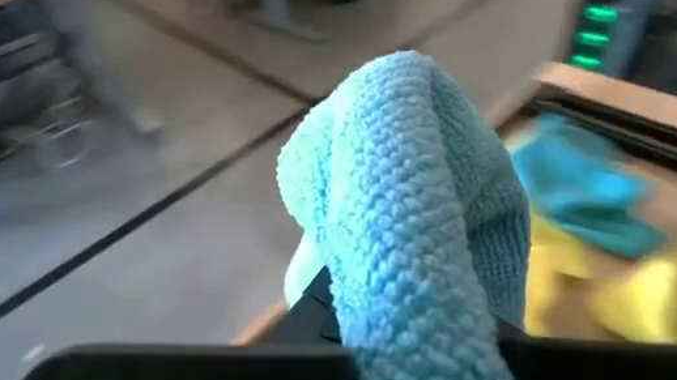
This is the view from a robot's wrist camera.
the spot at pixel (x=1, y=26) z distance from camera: 2.2 m
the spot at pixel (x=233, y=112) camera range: 2.4 m
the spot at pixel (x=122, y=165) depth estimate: 2.2 m
